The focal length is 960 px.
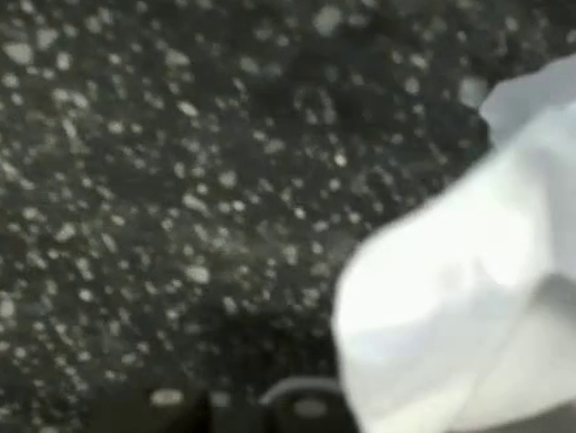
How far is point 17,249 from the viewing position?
0.529 feet

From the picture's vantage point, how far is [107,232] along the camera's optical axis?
0.521 ft

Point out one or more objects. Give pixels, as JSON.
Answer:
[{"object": "scrap", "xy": [567, 247]}]

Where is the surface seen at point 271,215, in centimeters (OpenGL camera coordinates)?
(-0.3, 0.0, -15.6)

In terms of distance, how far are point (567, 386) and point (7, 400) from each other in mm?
106

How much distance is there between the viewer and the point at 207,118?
148 mm

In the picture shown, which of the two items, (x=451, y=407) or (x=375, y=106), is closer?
(x=451, y=407)

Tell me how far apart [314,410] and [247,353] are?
0.150ft

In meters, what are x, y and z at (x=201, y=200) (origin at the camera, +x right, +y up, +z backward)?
(-0.014, 0.003, -0.155)

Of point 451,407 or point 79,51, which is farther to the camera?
point 79,51

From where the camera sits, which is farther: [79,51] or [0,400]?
[0,400]

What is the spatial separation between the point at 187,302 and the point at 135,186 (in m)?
0.024

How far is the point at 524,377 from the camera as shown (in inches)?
4.73

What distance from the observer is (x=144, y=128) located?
0.149 metres

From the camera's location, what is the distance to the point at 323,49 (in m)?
0.142

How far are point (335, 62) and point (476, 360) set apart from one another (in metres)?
0.050

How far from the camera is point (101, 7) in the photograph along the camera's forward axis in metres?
0.140

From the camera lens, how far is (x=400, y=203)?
154 mm
